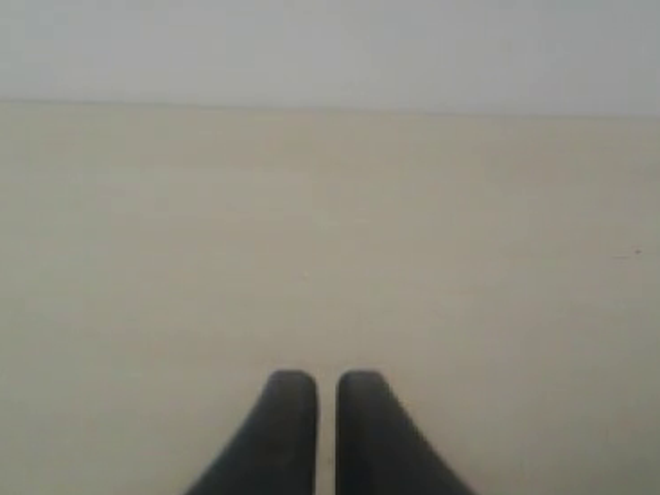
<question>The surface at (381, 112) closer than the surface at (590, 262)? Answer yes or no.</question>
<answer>No</answer>
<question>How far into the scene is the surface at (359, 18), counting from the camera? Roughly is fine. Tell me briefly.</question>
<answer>Maybe 65 cm.</answer>
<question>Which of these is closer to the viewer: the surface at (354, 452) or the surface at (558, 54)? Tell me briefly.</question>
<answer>The surface at (354, 452), it seems.</answer>
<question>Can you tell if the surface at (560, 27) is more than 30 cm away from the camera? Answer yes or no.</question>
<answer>Yes</answer>
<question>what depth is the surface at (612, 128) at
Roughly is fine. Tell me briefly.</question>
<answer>Depth: 67 cm.</answer>
